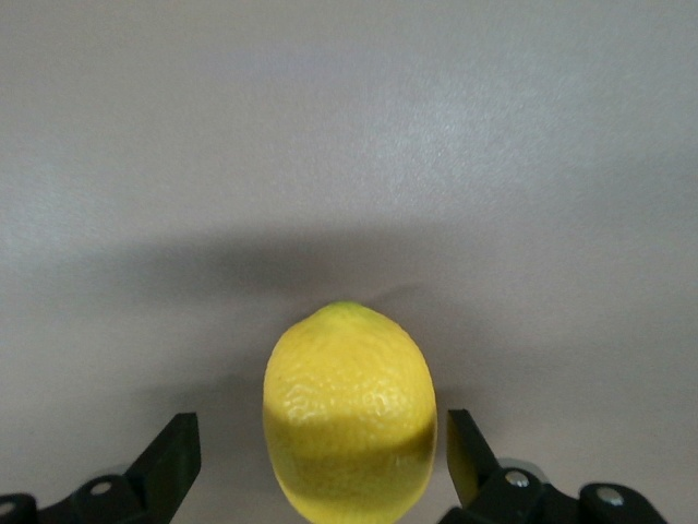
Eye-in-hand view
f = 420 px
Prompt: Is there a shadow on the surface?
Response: Yes, there are soft shadows on the grey surface.

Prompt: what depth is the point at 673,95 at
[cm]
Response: around 16.6 cm

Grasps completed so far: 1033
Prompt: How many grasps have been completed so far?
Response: 1033 grasps

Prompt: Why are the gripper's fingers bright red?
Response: The gripper's fingers are black, not red.

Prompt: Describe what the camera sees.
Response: A yellow lemon rests on a plain grey surface near the bottom of the view. Two black gripper fingers reach in from the lower corners, one on each side of it. Soft shadows fall across the surface and over part of the lemon.

